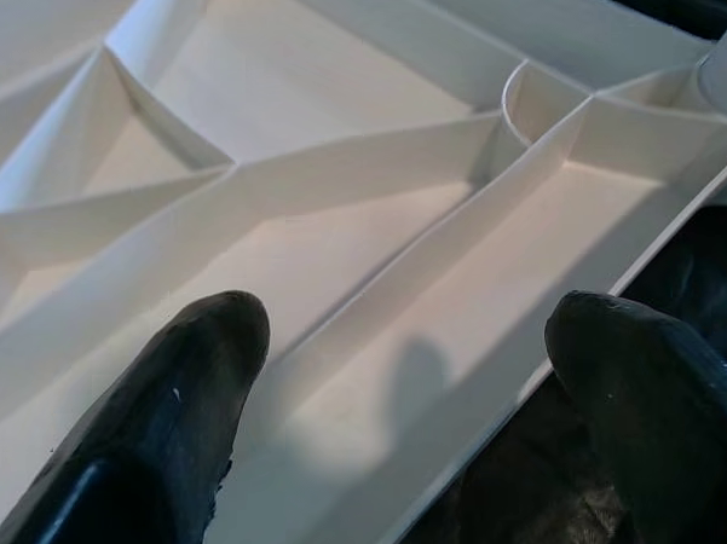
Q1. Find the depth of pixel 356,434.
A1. 13.6 cm

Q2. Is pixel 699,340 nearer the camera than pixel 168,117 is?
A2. yep

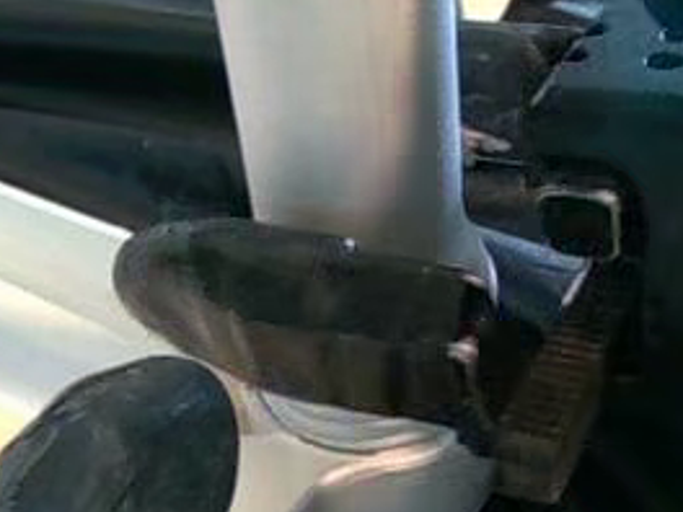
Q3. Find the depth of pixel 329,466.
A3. 17.9 cm

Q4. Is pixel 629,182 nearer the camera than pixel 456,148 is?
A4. yep

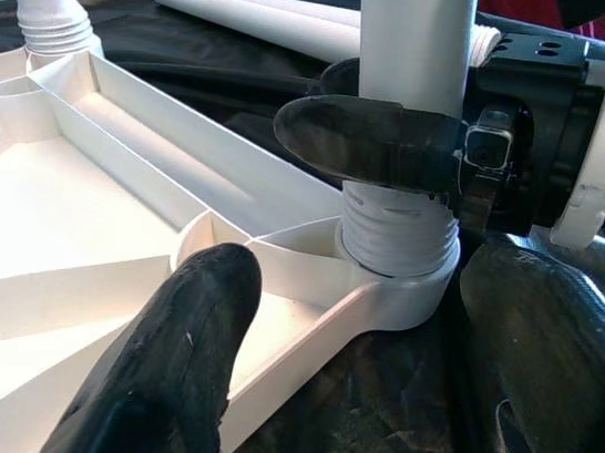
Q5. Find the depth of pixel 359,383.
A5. 18.5 cm

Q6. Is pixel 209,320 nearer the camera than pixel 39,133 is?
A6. yep

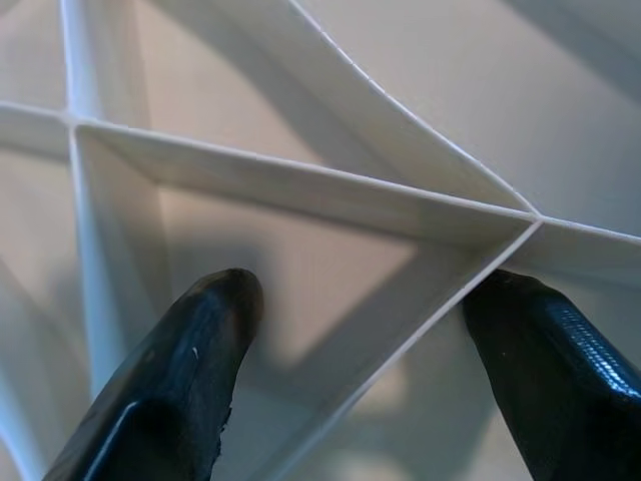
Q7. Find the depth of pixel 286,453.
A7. 9.4 cm

